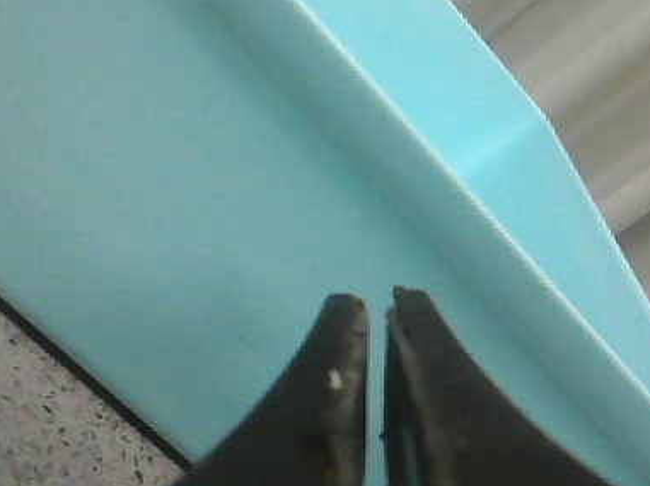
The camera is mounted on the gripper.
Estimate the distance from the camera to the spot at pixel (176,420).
around 21.2 centimeters
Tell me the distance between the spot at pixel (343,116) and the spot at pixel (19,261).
around 8.2 centimeters
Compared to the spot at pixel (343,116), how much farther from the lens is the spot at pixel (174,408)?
around 4.6 centimeters
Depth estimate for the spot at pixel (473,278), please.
around 18.1 centimeters
